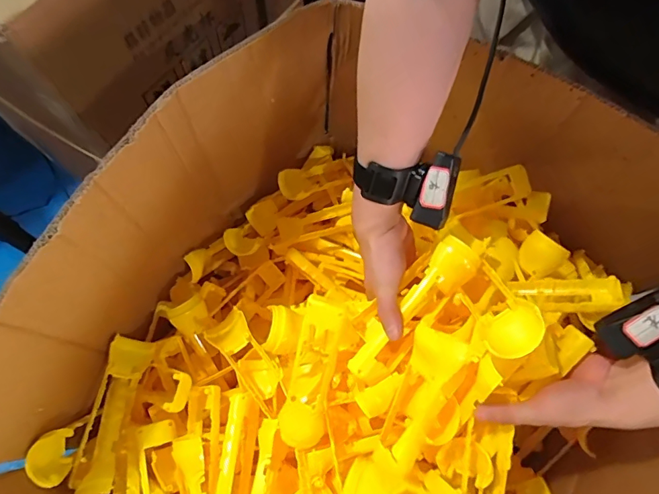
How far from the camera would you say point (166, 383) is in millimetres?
572

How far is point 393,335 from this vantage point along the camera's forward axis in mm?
402

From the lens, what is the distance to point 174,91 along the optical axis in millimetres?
415

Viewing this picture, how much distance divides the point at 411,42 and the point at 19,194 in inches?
50.32

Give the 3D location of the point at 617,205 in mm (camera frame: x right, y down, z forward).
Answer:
(327, -48, 496)

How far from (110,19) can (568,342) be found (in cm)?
61.7

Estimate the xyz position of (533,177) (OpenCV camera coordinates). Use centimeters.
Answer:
(25.5, -8.7, 54.6)

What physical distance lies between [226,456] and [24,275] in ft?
0.88

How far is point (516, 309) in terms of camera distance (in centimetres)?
37.8

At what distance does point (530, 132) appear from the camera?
504mm

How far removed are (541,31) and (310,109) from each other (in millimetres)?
302

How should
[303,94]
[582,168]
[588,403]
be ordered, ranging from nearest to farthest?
[588,403], [582,168], [303,94]

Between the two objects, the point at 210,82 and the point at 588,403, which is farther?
the point at 210,82

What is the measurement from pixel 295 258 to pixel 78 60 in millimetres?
360

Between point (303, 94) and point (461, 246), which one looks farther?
point (303, 94)

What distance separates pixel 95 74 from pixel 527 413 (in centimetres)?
63.0

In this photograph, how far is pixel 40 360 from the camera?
1.373ft

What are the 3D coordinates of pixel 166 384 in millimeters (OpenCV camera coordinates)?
(-212, 178, 571)

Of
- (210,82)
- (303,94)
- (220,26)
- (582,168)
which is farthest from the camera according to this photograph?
(220,26)

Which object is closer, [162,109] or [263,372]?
[162,109]

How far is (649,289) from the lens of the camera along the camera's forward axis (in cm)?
56.5

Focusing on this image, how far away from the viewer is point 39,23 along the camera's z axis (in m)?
0.46

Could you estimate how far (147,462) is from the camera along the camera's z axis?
0.46m
